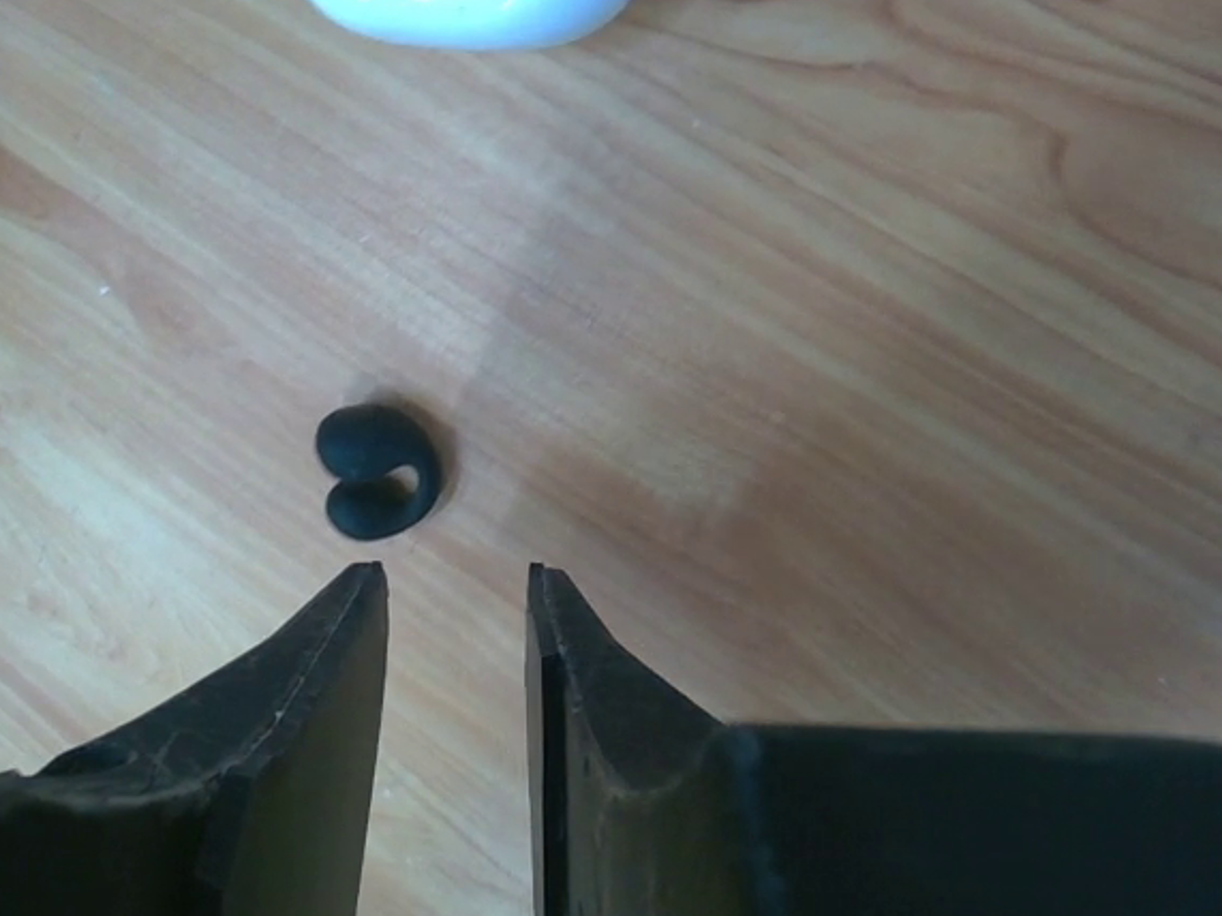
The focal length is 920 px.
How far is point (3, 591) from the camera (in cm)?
24.9
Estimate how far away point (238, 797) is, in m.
0.067
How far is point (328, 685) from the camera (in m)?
0.099
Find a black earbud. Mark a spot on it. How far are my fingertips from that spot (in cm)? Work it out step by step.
Where the fingertips would meet: pixel (444, 587), depth ≈ 14.9 cm
Black earbud: pixel (373, 439), depth ≈ 16.5 cm
Forward = object depth - fingertip depth = 16.5 - 14.9 = 1.6 cm
Right of the fingertips ≈ -1.3 cm
Down from the fingertips ≈ -2.5 cm
Total distance = sqrt(forward^2 + right^2 + down^2) = sqrt(1.6^2 + (-1.3)^2 + (-2.5)^2) = 3.2 cm
